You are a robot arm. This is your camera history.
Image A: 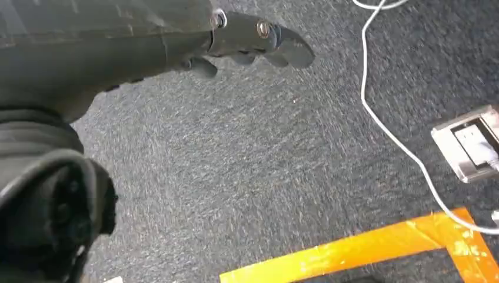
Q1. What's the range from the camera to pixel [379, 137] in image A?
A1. In camera coordinates, pixel [379, 137] in image A has a depth of 23.2 in.

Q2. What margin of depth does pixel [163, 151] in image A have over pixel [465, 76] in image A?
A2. Measured from the camera, pixel [163, 151] in image A sits behind pixel [465, 76] in image A by 18.1 in.

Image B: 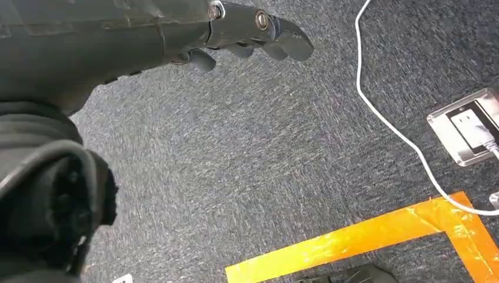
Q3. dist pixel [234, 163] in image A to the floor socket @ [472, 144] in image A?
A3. The 3D distance between pixel [234, 163] in image A and the floor socket @ [472, 144] in image A comes to 23.0 in.

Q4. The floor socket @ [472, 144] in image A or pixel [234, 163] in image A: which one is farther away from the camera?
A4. Between the floor socket @ [472, 144] in image A and pixel [234, 163] in image A, the more distant from the lens is pixel [234, 163] in image A.

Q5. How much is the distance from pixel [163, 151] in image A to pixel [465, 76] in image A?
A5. In the real scene, pixel [163, 151] in image A and pixel [465, 76] in image A are separated by 36.9 in, point to point.

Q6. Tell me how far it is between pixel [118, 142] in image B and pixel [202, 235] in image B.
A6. A string stretched from pixel [118, 142] in image B to pixel [202, 235] in image B would measure 25.7 in.

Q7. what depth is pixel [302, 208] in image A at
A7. The z-distance from the camera to pixel [302, 208] in image A is 26.0 in.

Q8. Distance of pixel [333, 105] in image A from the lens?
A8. Pixel [333, 105] in image A has a depth from the camera of 26.0 in.

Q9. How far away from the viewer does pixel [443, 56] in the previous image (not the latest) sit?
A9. Pixel [443, 56] in the previous image (not the latest) appears at a camera distance of 21.7 in.

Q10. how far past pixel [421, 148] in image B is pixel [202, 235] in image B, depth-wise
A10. The camera's distance to pixel [202, 235] in image B is greater than its distance to pixel [421, 148] in image B by 12.5 in.

